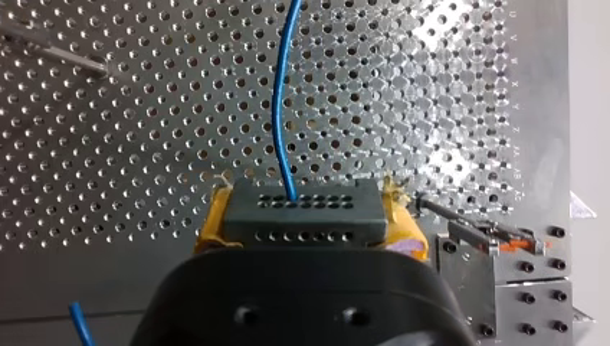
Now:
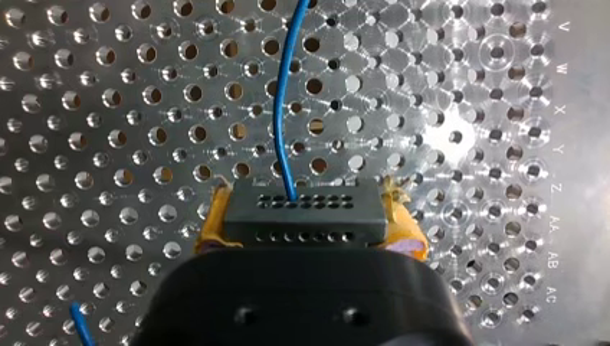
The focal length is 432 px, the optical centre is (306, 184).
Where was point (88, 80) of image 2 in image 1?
[250, 71]
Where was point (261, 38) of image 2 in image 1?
[346, 47]
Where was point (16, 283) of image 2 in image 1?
[200, 191]
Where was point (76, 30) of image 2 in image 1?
[245, 44]
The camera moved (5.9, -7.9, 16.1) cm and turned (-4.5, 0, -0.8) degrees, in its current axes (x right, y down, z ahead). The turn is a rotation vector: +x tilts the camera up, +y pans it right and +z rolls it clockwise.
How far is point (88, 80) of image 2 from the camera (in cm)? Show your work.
In image 1: (250, 71)
Lens distortion: small
Without the rotation = (250, 71) rotated by (4.5, 0, 0.8) degrees = (251, 33)
Shift in x = 251 - 88 = 163 px
Pixels from centre = 251 - 306 = -55 px
Depth = (focal length · move right - pixels from centre · move ahead) / shift = (432 · 5.9 - (-55) · 16.1) / 163 = (2548.8 - (-885.5)) / 163 = 3434.3 / 163 = 21.1 cm
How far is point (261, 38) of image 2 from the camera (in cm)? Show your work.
In image 1: (346, 47)
Lens distortion: small
Without the rotation = (346, 47) rotated by (4.5, 0, 0.8) degrees = (349, 9)
Shift in x = 349 - 261 = 88 px
Pixels from centre = 349 - 306 = 43 px
Depth = (focal length · move right - pixels from centre · move ahead) / shift = (432 · 5.9 - 43 · 16.1) / 88 = (2548.8 - 692.3) / 88 = 1856.5 / 88 = 21.1 cm
